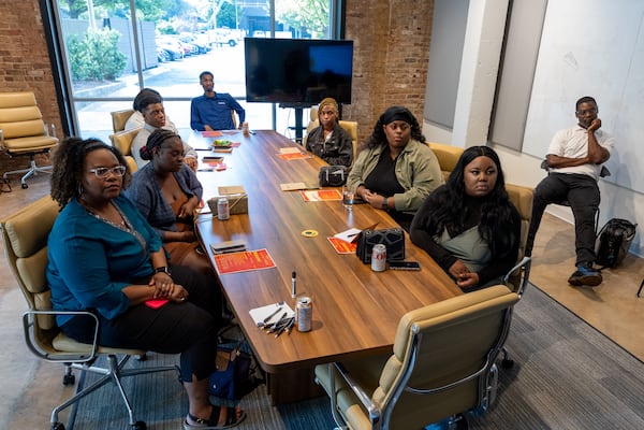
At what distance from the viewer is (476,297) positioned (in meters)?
1.40

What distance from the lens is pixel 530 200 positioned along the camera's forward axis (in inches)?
97.7

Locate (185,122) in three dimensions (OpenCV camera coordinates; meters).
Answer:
(-2.04, -1.38, 6.88)

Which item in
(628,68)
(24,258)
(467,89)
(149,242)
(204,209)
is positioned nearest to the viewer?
(24,258)

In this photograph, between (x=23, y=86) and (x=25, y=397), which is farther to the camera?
(x=23, y=86)

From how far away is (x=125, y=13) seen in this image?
617 centimetres

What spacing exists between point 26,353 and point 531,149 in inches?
198

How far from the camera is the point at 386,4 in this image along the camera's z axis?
21.6 feet

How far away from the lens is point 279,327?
1.65 metres

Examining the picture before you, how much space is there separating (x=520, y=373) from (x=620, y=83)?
297 cm

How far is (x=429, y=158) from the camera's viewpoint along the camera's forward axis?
3.01 meters

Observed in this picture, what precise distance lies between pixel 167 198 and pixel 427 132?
522 cm

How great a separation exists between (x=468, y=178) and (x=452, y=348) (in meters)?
1.13

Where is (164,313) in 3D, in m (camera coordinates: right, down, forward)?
(-0.67, 0.42, 1.98)

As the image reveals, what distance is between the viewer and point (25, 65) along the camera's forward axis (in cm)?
577

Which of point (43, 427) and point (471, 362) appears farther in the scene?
point (43, 427)

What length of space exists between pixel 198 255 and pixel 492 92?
13.9ft

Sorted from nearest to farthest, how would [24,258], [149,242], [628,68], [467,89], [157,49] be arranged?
[24,258], [149,242], [628,68], [467,89], [157,49]

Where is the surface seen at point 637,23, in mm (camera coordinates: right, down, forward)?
(2670, -1624, 3912)

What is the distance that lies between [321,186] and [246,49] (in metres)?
3.51

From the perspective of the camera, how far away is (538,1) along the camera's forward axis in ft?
16.2

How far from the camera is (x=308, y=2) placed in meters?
6.67
